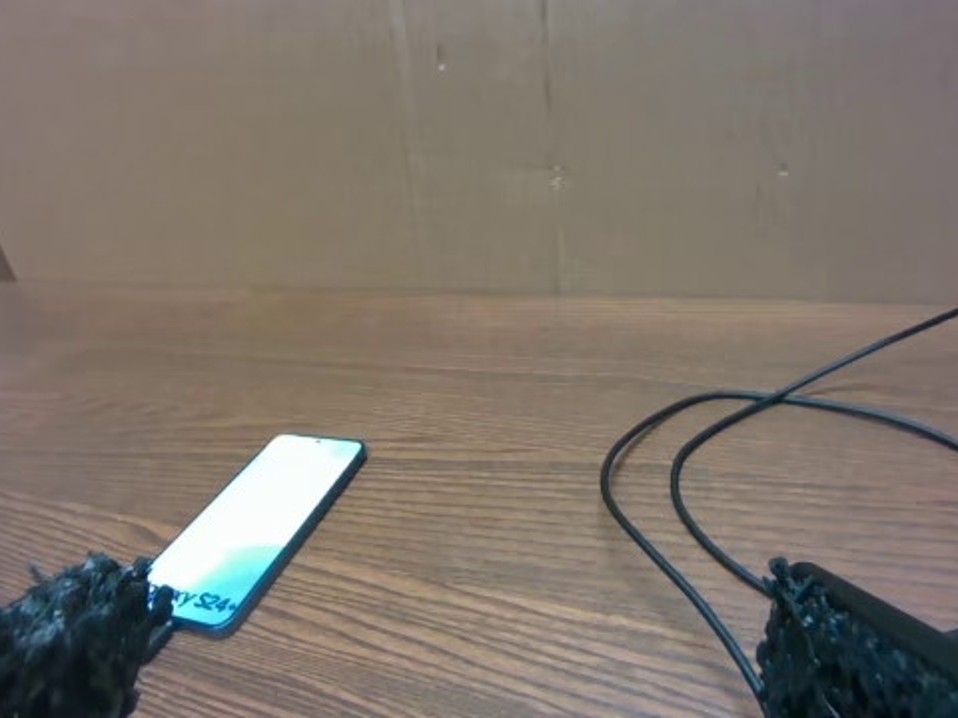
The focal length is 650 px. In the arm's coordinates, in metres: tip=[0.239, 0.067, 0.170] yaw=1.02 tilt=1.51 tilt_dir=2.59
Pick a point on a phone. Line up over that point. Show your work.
Phone: at (222, 561)
Going straight down, the gripper lands: below the picture
Offset right in the picture ≈ -0.155 m
Offset up in the picture ≈ 0.193 m
Picture right, in the arm's axes = (cos(yaw), sin(yaw)) = (cos(1.02), sin(1.02)) = (0.523, 0.852)
Picture up, in the arm's axes = (-sin(yaw), cos(yaw)) = (-0.852, 0.523)
Move = offset right × picture right + offset up × picture up = -0.155 × (0.523, 0.852) + 0.193 × (-0.852, 0.523) = (-0.246, -0.031) m
Target = tip + move = (0.239, 0.067) + (-0.246, -0.031) = (-0.007, 0.036) m
Distance to move = √((-0.246)² + (-0.031)²) = 0.248 m
Lined up to begin with (within 0.02 m)? 0.248 ≥ 0.02, so no
